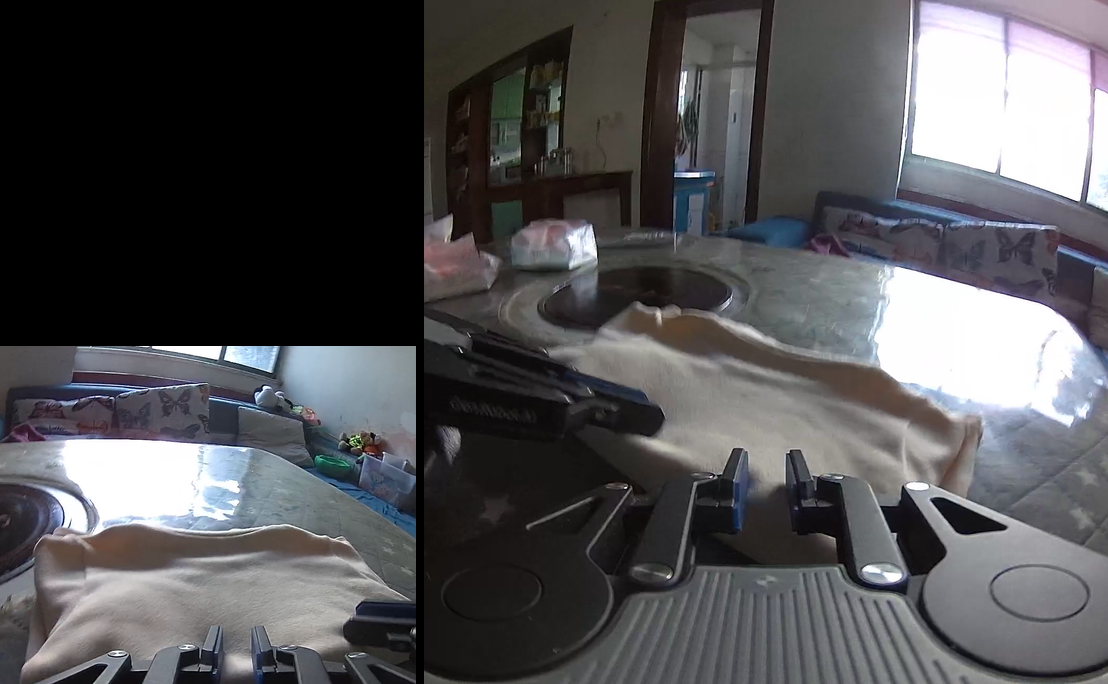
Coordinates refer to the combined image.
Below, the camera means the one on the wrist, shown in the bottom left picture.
depth reading for the quilted grey table cover at (320,497) = 52.3 cm
d(pixel (156,558), the quilted grey table cover at (320,497)) = 38.4 cm
the cream garment at (192,582) → pixel (110,620) length = 6.7 cm
pixel (156,558) depth = 22.2 cm
Euclidean distance pixel (181,632) to pixel (338,423) = 274.7 cm
